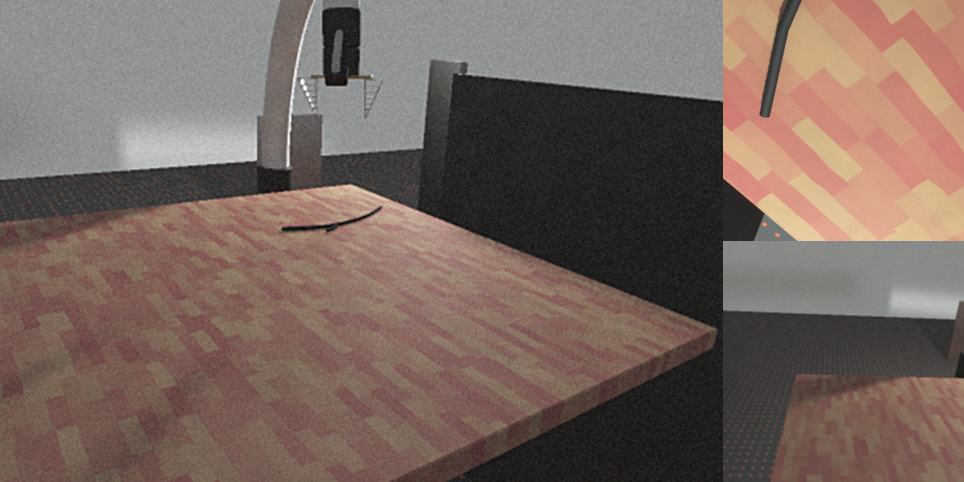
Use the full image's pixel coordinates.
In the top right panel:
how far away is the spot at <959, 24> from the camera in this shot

0.262 meters

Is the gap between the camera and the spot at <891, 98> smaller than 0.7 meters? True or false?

True

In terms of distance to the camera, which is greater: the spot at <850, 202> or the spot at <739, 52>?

The spot at <850, 202>

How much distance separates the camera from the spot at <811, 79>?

0.290 meters

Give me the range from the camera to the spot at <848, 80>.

0.288 meters

